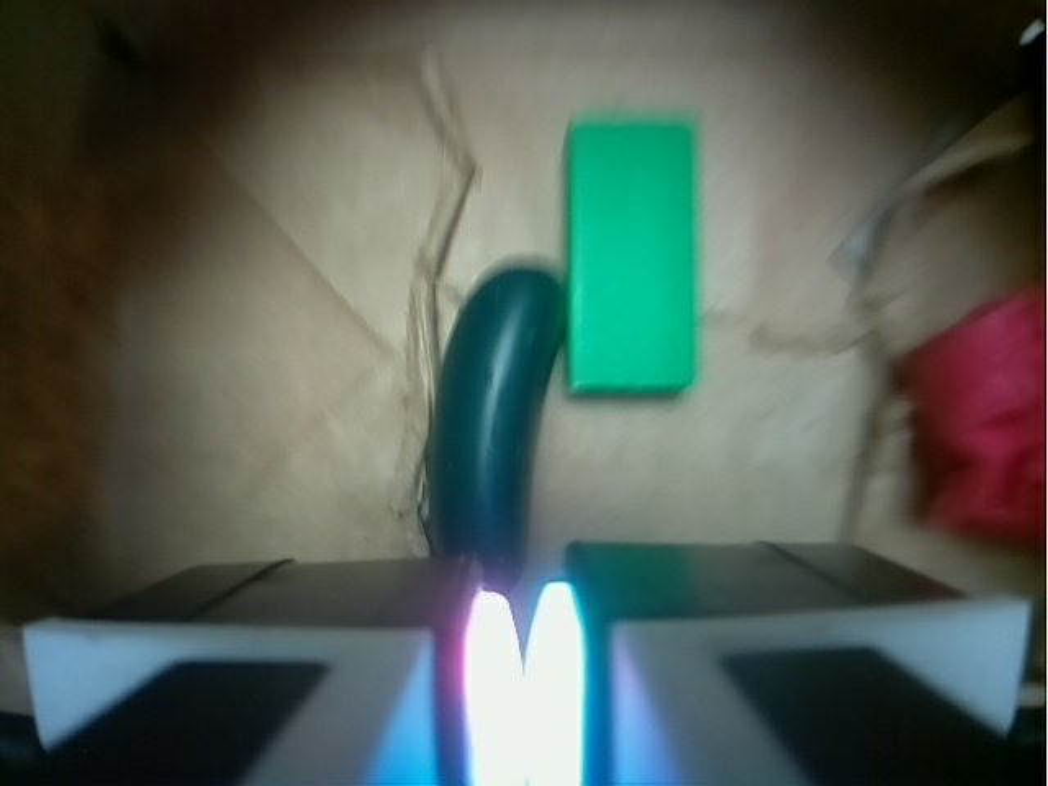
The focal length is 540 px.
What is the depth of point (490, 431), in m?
0.11
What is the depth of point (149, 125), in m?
0.14
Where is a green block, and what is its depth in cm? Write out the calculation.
Pixel: (631, 164)
Opposite edges: (632, 118), (632, 392)
Apparent size = 392 - 118 = 274 px
Real size ~ 6.2 cm
Distance from the camera = focal length * real size / apparent size = 540 * 6.2 / 274 = 12.2 cm
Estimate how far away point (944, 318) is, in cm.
12.1
